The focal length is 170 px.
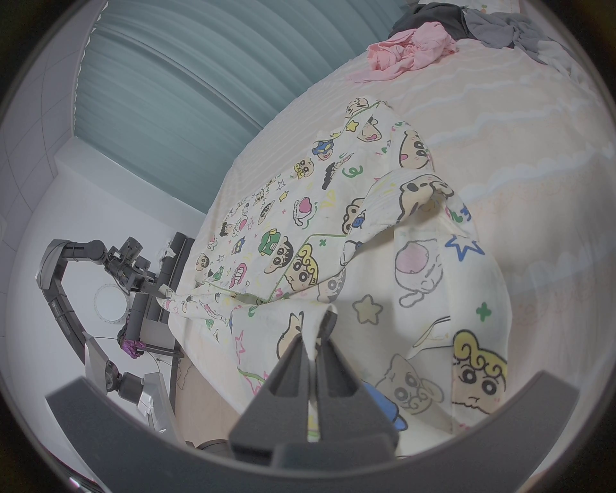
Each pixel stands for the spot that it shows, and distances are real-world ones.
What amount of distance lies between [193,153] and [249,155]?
1.121 m

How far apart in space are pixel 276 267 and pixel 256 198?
24.1 cm

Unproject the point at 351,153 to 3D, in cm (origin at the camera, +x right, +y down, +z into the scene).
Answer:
(5.3, -11.4, 18.4)

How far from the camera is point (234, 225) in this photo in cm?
42.4

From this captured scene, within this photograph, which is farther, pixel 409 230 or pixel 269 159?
pixel 269 159

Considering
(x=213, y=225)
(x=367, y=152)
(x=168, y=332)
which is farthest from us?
(x=168, y=332)

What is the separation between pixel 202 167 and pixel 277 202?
1907mm

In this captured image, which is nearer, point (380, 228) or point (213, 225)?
point (380, 228)

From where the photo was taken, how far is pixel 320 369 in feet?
0.190

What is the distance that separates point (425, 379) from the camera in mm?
64

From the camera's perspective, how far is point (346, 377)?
5.4 centimetres

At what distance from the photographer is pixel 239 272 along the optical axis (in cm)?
28.9

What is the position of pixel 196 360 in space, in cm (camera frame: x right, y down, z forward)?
(-25.5, 26.3, 29.0)

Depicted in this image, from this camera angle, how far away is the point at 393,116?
155mm

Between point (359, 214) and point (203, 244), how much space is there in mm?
720

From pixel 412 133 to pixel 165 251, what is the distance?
2607 mm

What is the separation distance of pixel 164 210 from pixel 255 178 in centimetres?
222.9

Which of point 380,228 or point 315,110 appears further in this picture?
point 315,110

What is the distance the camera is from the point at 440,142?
0.409 feet

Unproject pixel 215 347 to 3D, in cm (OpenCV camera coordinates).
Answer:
(-16.3, 17.8, 24.3)

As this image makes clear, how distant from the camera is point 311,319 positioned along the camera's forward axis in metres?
0.083

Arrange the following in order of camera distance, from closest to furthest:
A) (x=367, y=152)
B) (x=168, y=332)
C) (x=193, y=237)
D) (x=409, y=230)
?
(x=409, y=230)
(x=367, y=152)
(x=168, y=332)
(x=193, y=237)

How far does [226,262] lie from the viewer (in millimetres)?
358
